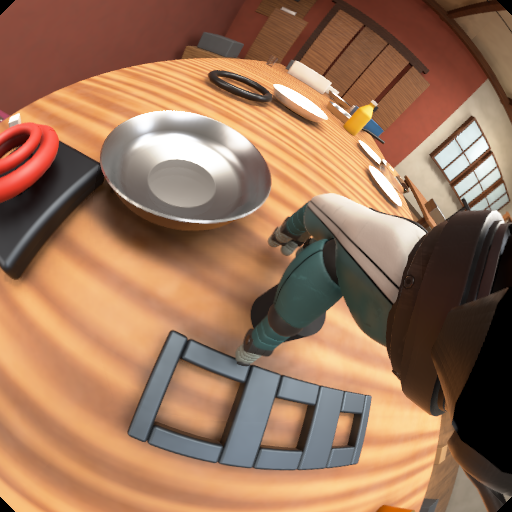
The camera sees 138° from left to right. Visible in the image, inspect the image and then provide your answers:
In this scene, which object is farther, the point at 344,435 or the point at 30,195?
the point at 344,435

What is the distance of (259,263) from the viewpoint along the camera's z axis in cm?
22.3

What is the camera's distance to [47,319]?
0.334 feet

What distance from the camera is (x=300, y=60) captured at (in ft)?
9.231

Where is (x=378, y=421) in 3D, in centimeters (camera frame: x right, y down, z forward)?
(16.5, 22.2, 18.9)

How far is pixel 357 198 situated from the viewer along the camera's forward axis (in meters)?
0.444

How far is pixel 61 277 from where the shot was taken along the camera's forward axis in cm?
12.2

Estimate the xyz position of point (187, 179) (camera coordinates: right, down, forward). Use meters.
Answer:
(-0.078, -0.087, 0.223)

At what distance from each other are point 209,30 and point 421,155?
5.082m

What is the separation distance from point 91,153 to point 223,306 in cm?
24.3

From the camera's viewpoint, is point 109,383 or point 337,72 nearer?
point 109,383

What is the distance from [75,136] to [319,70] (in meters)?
4.458

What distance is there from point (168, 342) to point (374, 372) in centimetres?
25.9

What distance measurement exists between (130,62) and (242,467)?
131.71 inches

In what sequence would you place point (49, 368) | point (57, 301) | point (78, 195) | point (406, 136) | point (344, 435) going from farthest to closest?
point (406, 136)
point (344, 435)
point (78, 195)
point (57, 301)
point (49, 368)

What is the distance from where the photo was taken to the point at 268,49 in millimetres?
2532

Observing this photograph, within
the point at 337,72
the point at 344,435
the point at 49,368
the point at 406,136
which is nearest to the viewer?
the point at 49,368

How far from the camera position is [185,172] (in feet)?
0.744

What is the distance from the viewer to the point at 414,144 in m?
3.316

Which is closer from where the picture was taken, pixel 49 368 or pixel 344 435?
pixel 49 368

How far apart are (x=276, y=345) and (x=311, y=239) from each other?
11.8 cm

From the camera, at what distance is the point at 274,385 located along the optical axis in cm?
15.1

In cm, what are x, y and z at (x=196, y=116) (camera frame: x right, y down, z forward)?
(-7.7, -18.0, 22.5)
